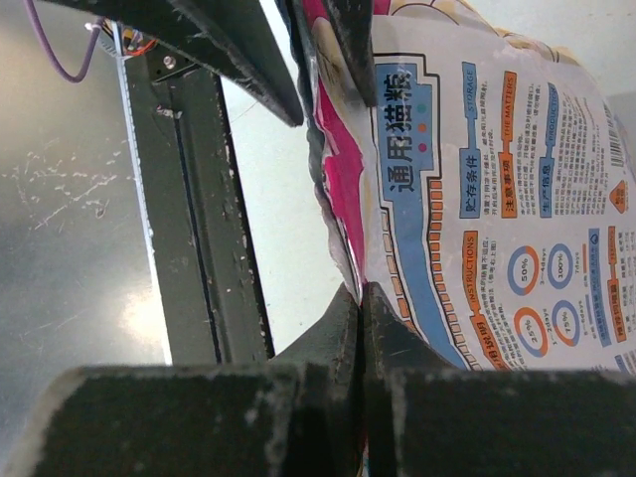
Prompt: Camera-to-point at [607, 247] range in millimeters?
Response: 241 mm from the camera.

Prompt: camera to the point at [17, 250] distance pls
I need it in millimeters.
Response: The depth is 599 mm.

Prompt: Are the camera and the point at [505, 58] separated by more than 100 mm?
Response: yep

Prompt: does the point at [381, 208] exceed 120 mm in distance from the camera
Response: yep

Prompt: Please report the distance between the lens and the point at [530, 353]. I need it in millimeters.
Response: Its depth is about 201 mm.

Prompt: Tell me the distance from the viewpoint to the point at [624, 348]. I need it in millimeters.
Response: Its depth is about 235 mm.

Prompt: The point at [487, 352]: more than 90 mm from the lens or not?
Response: yep

